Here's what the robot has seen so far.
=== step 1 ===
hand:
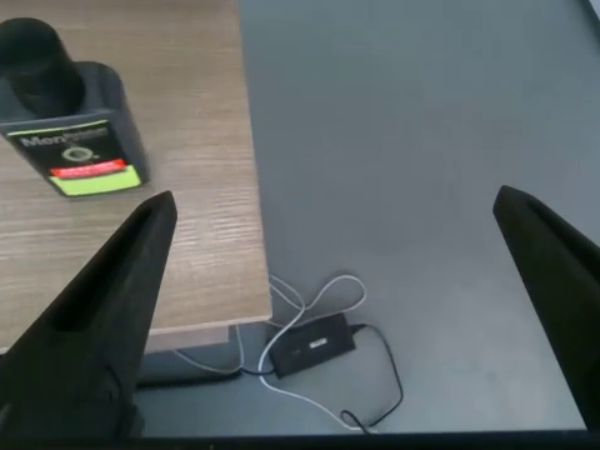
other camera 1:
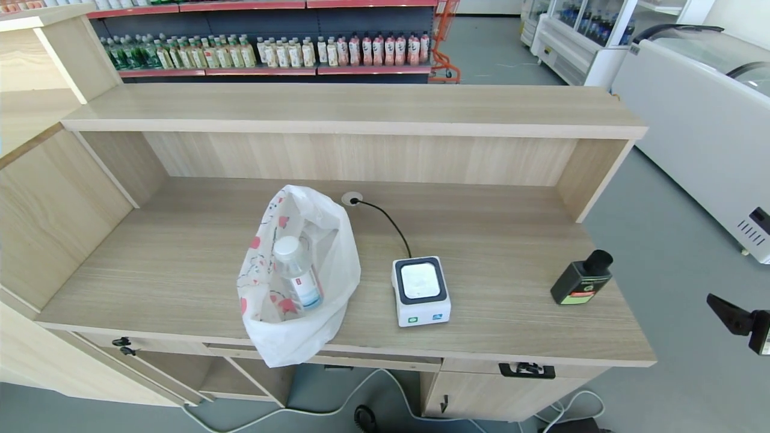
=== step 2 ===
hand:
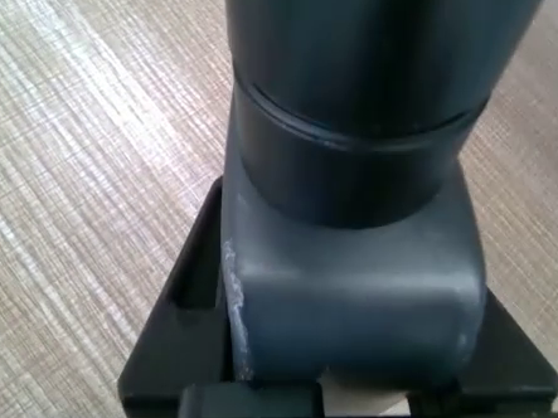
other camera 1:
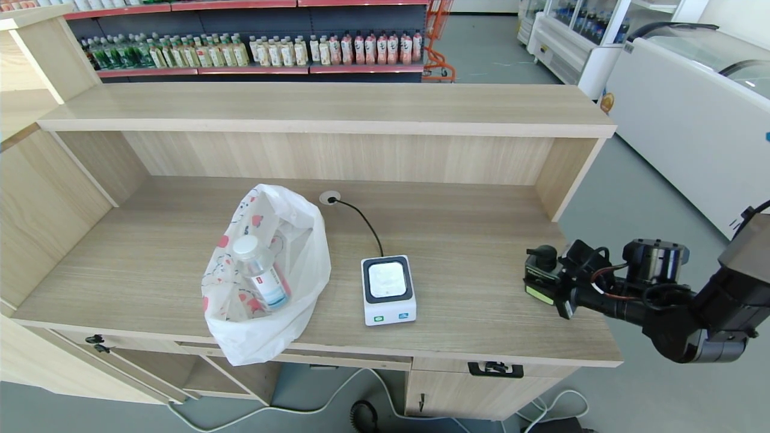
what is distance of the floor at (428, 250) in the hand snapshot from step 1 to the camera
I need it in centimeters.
Looking through the camera, the floor at (428, 250) in the hand snapshot from step 1 is about 114.0 centimetres away.
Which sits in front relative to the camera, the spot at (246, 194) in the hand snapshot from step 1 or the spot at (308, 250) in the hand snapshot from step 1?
Between the spot at (246, 194) in the hand snapshot from step 1 and the spot at (308, 250) in the hand snapshot from step 1, the one more in the foreground is the spot at (246, 194) in the hand snapshot from step 1.
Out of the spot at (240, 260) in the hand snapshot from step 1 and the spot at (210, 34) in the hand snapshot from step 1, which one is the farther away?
For the spot at (240, 260) in the hand snapshot from step 1 versus the spot at (210, 34) in the hand snapshot from step 1, the deeper object is the spot at (210, 34) in the hand snapshot from step 1.
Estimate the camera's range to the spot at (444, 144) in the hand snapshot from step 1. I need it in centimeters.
Seen from the camera, the spot at (444, 144) in the hand snapshot from step 1 lies at a depth of 127.6 centimetres.
